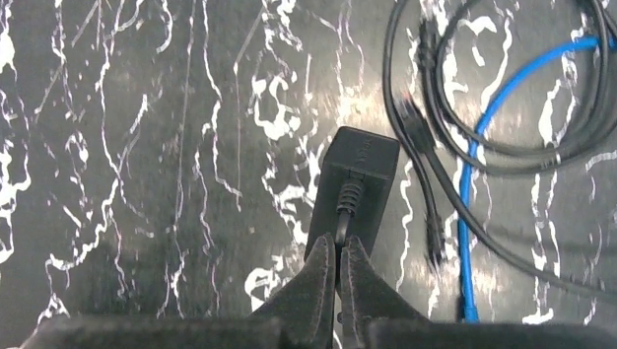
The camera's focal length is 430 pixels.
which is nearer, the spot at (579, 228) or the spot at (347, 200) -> the spot at (347, 200)
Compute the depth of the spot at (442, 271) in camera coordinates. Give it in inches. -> 11.4 inches
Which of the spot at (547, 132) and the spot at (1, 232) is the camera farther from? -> the spot at (1, 232)
